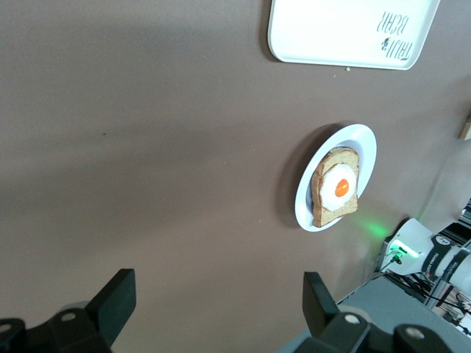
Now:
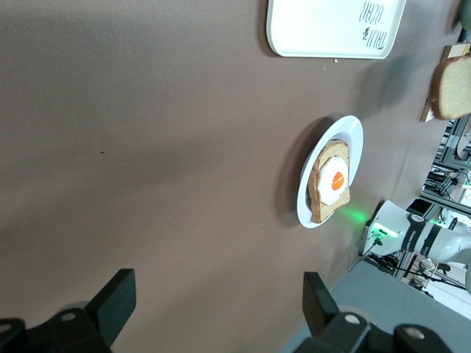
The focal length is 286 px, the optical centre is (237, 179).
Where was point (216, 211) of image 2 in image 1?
[211, 200]
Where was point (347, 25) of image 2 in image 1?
[362, 34]
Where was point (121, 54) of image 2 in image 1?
[125, 53]
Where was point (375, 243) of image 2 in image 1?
[393, 260]
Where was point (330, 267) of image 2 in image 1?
[339, 277]
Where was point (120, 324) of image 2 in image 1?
on the gripper
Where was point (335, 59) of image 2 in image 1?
[348, 68]
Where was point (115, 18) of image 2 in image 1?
[120, 22]
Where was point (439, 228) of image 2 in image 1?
[466, 254]
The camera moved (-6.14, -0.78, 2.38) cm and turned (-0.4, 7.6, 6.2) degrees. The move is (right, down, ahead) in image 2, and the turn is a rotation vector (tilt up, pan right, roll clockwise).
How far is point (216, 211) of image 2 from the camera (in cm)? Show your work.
In image 1: (211, 200)
Lens distortion: small
Corrected for the turn = (211, 200) rotated by (0.4, -7.6, -6.2) degrees = (175, 203)
Shift in x = 175 − 216 = -41 px
Pixels from centre = 175 − 237 = -62 px
Depth = (focal length × move right − pixels from centre × move ahead) ÷ shift = (286 × (-6.14) − (-62) × 2.38) ÷ (-41) = (-1756.04 − (-147.56)) ÷ (-41) = -1608.48 ÷ (-41) = 39.2 cm
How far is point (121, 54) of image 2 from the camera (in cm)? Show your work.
In image 1: (125, 53)
Lens distortion: small
Corrected for the turn = (125, 53) rotated by (0.4, -7.6, -6.2) degrees = (64, 58)
Shift in x = 64 − 121 = -57 px
Pixels from centre = 64 − 237 = -173 px
Depth = (focal length × move right − pixels from centre × move ahead) ÷ shift = (286 × (-6.14) − (-173) × 2.38) ÷ (-57) = (-1756.04 − (-411.74)) ÷ (-57) = -1344.3 ÷ (-57) = 23.6 cm
